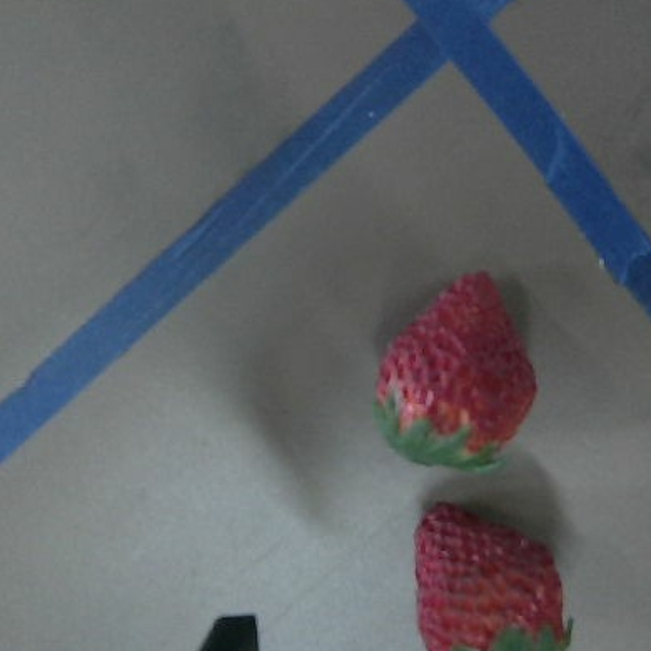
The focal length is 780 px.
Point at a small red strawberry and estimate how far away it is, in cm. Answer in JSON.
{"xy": [494, 631], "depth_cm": 15.0}
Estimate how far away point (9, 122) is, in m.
0.16
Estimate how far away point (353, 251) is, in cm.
16.4
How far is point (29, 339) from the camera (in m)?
0.17
